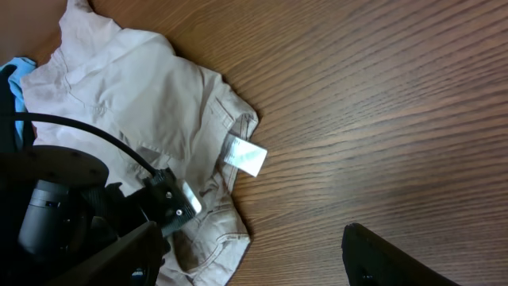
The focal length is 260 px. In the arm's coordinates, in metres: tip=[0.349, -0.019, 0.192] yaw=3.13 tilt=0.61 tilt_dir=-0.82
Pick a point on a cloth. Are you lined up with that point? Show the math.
Cloth: pixel (115, 83)
Spot straight below the gripper: (334, 174)
Offset right in the picture: about -0.349 m
Offset up in the picture: about 0.131 m
Picture right, in the arm's axes = (cos(yaw), sin(yaw)) = (cos(3.13), sin(3.13)) = (-1.000, 0.012)
Picture up, in the arm's axes = (-sin(yaw), cos(yaw)) = (-0.012, -1.000)
Move = offset right * picture right + offset up * picture up = -0.349 * (-1.000, 0.012) + 0.131 * (-0.012, -1.000) = (0.347, -0.135) m
New position = tip + move = (0.349, -0.019) + (0.347, -0.135) = (0.696, -0.154) m
Distance to move = sqrt(0.347^2 + (-0.135)^2) = 0.372 m
Lined up (within 0.02 m)? 0.372 >= 0.02, so no
